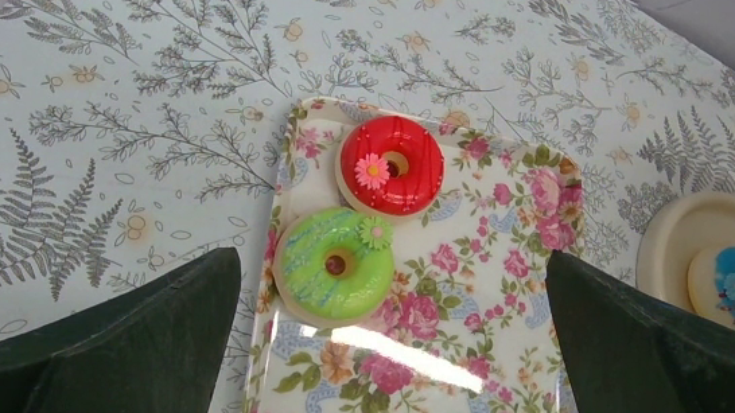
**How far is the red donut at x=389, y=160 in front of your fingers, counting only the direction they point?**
About 14.4 cm.

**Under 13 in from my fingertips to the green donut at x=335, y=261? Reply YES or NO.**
YES.

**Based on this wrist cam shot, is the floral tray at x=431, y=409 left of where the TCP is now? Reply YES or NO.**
NO.

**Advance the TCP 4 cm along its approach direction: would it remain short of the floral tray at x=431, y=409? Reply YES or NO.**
NO.

